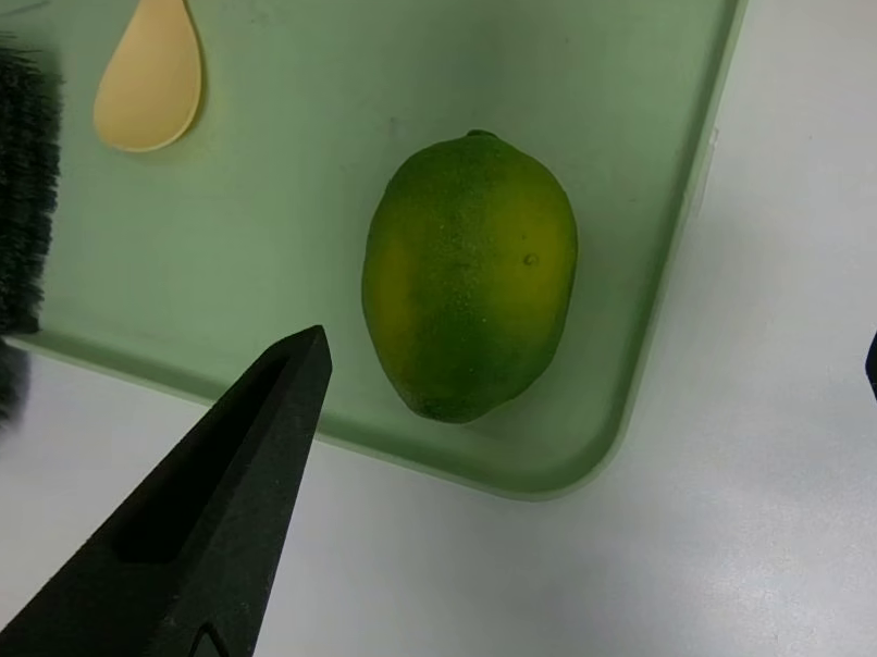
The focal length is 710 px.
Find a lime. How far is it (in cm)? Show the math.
Location: (471, 274)
Edges: (439, 420), (494, 135)
Apparent span = sqrt((494 - 439)**2 + (420 - 135)**2) = 290 px
True span ~ 8.2 cm
Depth = focal length * true span / apparent span = 710 * 8.2 / 290 = 20.1 cm
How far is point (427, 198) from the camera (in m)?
0.187
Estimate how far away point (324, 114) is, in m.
0.252
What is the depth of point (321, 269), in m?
0.256
